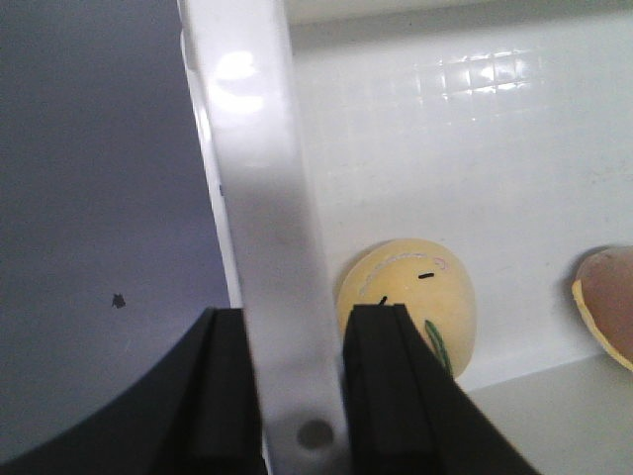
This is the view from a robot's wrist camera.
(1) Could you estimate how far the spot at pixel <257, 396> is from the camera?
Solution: 0.082 m
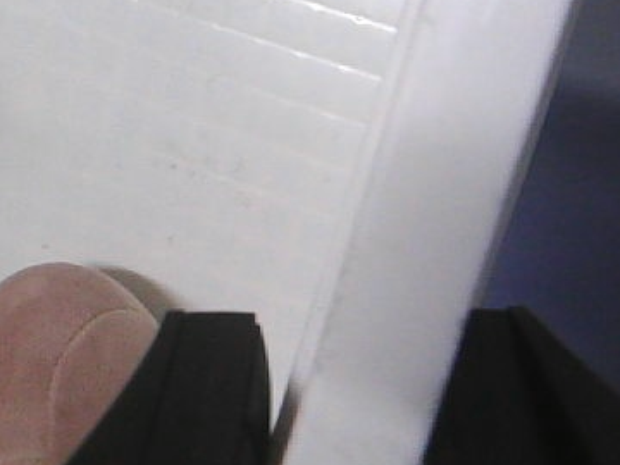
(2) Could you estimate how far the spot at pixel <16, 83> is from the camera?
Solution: 0.342 m
